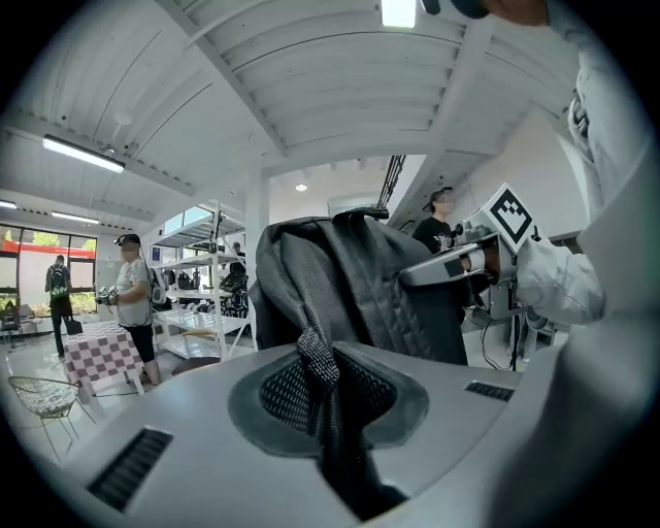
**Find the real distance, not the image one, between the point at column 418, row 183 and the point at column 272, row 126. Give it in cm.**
244.8 cm

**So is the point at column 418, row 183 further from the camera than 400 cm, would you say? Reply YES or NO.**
NO

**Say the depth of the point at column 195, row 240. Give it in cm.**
206.2 cm

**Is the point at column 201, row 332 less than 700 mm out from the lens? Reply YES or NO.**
NO

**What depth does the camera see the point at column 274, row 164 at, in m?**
1.765 m

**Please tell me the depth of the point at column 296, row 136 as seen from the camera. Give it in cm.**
156.9 cm

